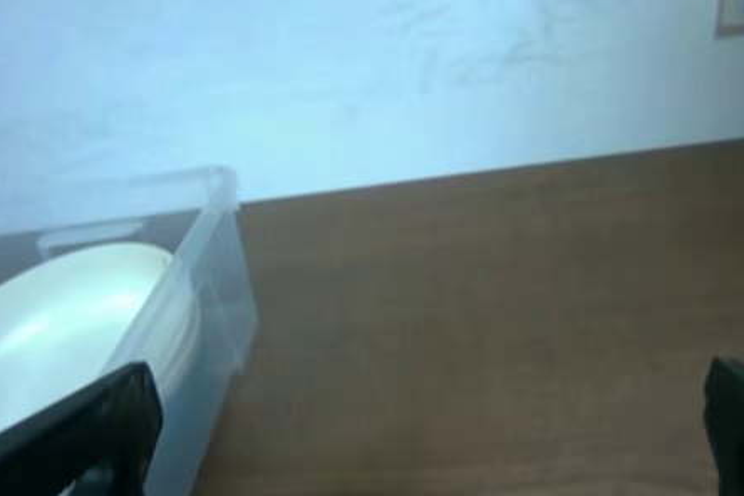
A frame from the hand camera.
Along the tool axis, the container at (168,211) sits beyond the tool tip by thirty-three centimetres.
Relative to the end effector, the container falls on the left.
